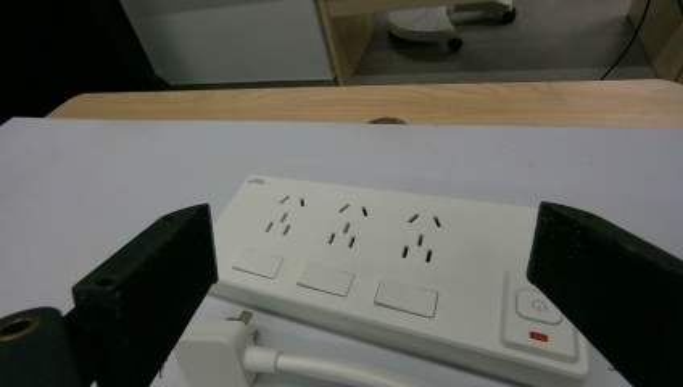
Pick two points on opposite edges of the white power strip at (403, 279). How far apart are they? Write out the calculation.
Real size ≈ 8.7 cm
Edge pixels: (395, 345), (414, 195)
Apparent size = √((414 - 395)² + (345 - 195)²) = 151 px
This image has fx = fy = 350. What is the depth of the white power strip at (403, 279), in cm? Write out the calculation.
Distance from the camera = focal length · real size / apparent size = 350 · 8.7 / 151 = 20.2 cm
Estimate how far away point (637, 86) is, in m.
0.31
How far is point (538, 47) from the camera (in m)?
1.49
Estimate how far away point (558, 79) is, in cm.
131.8
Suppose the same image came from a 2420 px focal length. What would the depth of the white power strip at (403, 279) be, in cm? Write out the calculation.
Distance from the camera = focal length · real size / apparent size = 2420 · 8.7 / 151 = 139.4 cm
